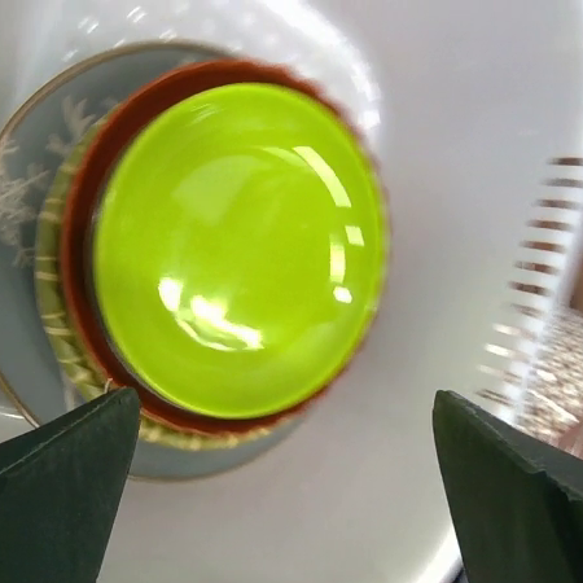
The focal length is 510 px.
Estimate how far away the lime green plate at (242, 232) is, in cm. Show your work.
Physical size ≈ 14.6 cm
Edges: (240, 84), (240, 417)
Size in pixels = 417 - 84 = 333 px
Distance = focal length × physical size / size in pixels = 510 × 14.6 / 333 = 22.4 cm
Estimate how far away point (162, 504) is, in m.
0.252
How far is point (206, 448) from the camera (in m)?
0.251
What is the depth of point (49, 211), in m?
0.190
